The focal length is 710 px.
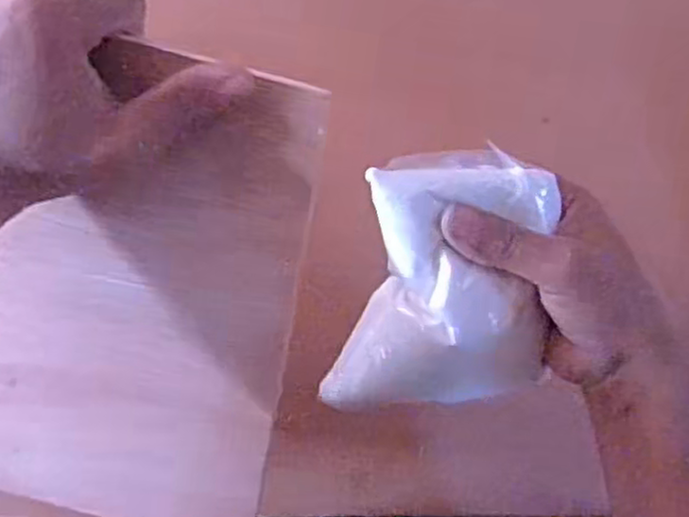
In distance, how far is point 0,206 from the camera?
333 millimetres

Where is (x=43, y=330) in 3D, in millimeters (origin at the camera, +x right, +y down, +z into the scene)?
(-159, 40, 423)

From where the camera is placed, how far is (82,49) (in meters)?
0.32

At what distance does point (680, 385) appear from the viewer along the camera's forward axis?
20.96 inches

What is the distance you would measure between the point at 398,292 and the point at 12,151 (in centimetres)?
17.9

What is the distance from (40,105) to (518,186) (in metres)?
0.21

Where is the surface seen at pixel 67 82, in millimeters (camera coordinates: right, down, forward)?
(-110, -72, 318)

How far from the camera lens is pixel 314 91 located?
328mm

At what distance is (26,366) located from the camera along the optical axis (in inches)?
17.12

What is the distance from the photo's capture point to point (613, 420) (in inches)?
22.31

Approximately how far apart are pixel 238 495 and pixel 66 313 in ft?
0.48

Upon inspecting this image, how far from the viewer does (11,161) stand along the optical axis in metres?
0.32

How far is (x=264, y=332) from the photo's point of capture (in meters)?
0.39

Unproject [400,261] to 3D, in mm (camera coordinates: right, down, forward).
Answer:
(30, 2, 346)

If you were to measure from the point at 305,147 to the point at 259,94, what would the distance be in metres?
0.03

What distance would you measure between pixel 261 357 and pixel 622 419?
0.33 metres

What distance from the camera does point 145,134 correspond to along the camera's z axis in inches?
13.15
